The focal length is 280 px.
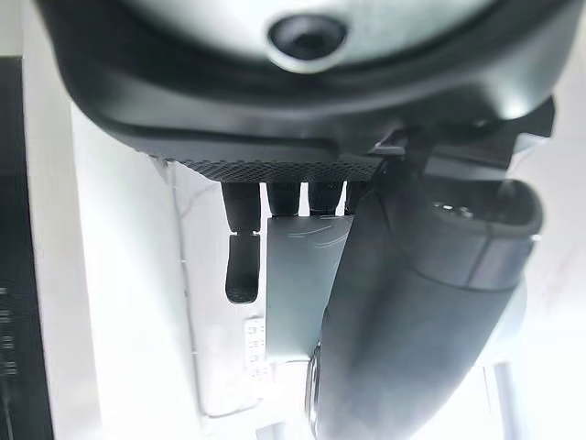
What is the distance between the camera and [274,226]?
13.6 centimetres

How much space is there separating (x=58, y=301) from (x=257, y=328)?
58.9 centimetres

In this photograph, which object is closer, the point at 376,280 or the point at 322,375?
the point at 376,280

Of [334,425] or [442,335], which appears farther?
[334,425]

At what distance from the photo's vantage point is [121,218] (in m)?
0.302

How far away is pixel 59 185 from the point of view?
253 mm

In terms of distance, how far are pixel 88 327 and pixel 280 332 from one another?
0.228 meters

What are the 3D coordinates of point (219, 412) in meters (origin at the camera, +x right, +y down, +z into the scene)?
(-0.230, 0.480, 0.738)

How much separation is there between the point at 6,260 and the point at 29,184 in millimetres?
79

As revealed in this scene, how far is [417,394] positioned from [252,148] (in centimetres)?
7.4

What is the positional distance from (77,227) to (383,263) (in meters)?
0.295

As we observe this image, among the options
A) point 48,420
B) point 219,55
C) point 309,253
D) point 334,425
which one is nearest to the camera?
point 219,55

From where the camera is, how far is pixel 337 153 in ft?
0.198

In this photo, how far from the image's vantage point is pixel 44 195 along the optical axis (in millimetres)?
249

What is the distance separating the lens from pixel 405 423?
7.7 cm

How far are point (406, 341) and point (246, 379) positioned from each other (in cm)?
82.1

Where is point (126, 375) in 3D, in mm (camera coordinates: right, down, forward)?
(-170, 136, 263)

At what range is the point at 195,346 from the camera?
0.739 metres

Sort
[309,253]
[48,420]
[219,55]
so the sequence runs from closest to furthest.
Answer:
1. [219,55]
2. [309,253]
3. [48,420]

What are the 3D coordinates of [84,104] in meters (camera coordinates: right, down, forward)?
(-0.042, -0.024, 0.052)

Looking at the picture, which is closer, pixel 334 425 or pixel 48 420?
pixel 334 425

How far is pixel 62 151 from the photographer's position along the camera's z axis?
0.256 m

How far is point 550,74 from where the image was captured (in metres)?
0.045
